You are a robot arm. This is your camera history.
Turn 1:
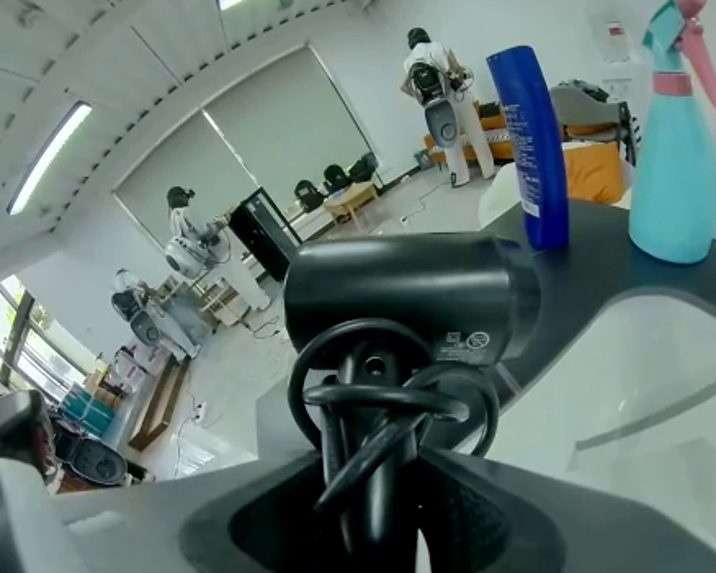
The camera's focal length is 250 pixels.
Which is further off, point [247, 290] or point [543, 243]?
point [247, 290]
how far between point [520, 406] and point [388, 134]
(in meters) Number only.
4.49
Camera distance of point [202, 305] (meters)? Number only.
3.50
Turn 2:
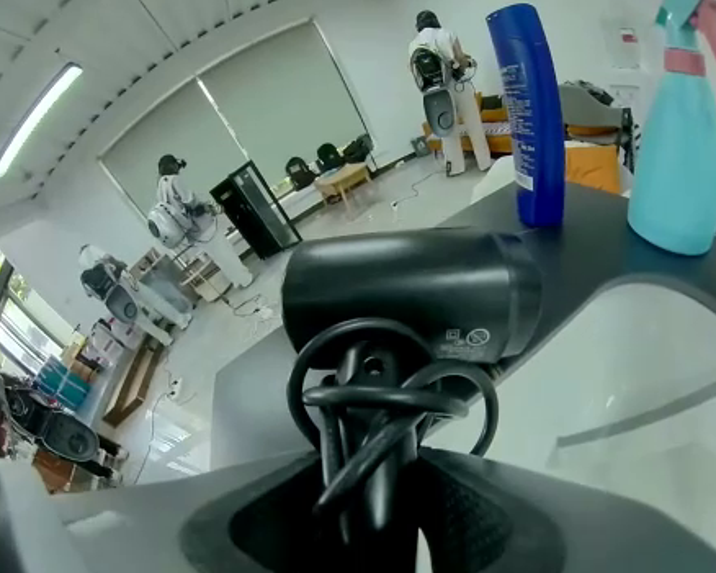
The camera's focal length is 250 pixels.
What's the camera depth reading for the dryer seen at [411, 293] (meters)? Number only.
0.09
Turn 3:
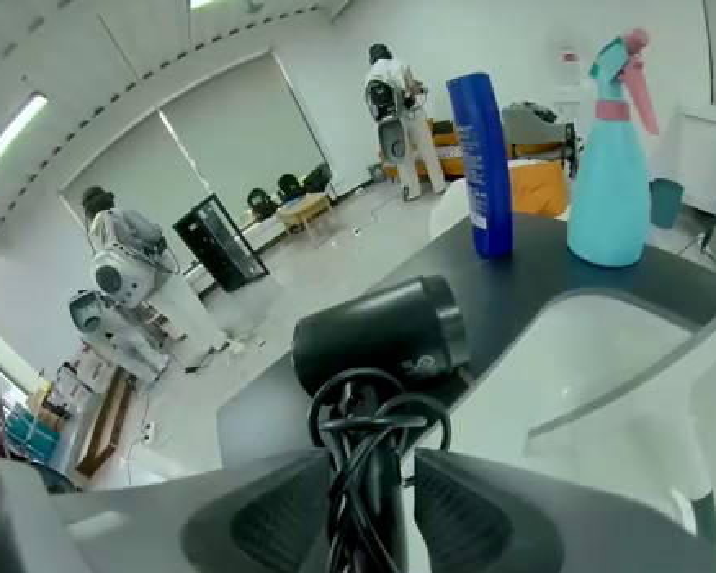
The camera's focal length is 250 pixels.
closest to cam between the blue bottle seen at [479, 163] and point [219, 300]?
blue bottle seen at [479, 163]
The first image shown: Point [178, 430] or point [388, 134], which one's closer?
point [178, 430]
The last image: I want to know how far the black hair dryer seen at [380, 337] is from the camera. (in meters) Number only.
0.15
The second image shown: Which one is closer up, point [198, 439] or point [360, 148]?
point [198, 439]
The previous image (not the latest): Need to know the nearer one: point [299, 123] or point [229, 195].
point [229, 195]
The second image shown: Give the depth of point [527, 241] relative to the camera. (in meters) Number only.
0.19
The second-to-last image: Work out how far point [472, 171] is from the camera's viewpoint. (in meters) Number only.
2.53
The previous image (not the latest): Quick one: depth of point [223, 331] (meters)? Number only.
2.33
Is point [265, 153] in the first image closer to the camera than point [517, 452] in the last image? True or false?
False.
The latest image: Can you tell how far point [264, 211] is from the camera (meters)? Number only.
3.77
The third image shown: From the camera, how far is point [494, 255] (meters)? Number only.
0.25
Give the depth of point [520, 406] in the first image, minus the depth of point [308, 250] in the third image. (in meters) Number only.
-2.85
